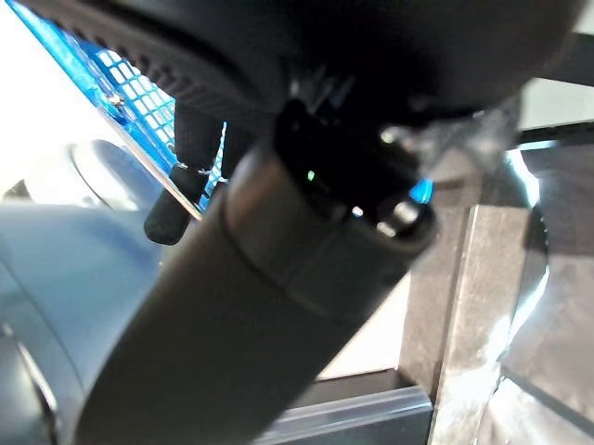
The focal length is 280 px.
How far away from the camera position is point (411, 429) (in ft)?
1.94

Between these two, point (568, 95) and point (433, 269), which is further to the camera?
point (433, 269)

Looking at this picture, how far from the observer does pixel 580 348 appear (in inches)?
19.44

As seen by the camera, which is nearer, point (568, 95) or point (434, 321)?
point (568, 95)

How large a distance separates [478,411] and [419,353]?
18.4cm

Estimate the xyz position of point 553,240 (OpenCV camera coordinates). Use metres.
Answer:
(0.515, 0.011, 0.557)

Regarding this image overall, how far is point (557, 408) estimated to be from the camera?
509mm

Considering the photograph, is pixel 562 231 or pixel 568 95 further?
pixel 562 231

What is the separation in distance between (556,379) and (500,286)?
0.19m

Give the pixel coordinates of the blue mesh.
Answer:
(130,83)

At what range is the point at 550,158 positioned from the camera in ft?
1.57

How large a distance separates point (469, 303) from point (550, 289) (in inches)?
7.25

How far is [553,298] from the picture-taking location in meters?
0.56

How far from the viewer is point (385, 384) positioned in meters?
0.65

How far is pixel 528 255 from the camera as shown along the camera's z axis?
1.880 feet

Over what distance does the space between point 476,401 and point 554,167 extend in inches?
20.27

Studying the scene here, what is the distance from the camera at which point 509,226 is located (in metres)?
0.54

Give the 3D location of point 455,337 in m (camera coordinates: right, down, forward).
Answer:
(0.317, 0.208, 0.563)
